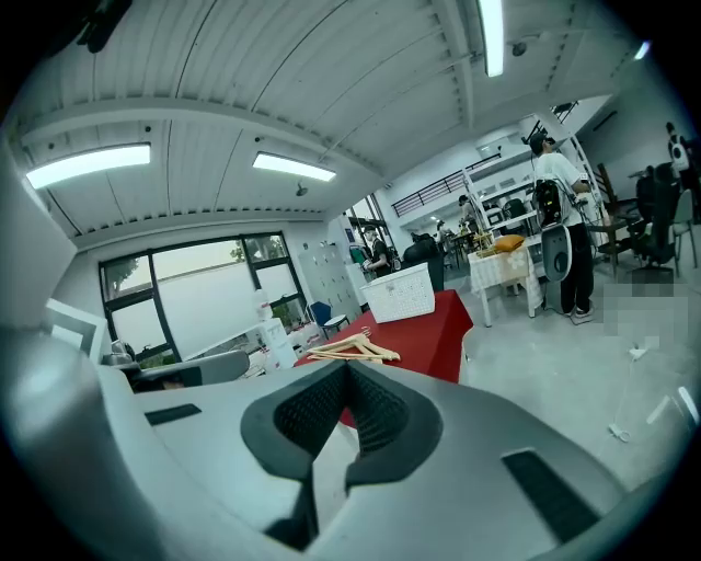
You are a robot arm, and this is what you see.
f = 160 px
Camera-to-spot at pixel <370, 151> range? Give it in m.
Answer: 2.46
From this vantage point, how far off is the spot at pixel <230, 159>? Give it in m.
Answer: 1.54
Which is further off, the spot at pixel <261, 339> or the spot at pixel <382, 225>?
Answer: spot at pixel <382, 225>
